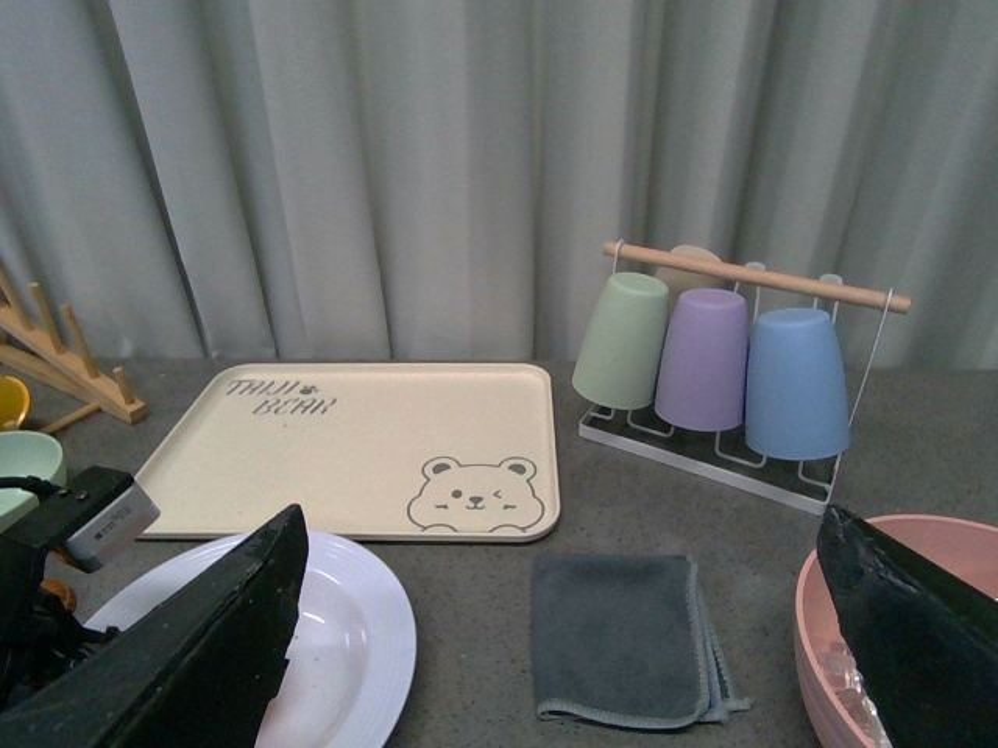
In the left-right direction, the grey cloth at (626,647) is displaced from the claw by 7 cm right.
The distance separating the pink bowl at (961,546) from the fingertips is 40 cm.
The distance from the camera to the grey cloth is 40 cm.
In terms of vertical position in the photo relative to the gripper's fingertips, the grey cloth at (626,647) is further down.
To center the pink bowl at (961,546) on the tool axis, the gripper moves 27 cm right and 21 cm down.
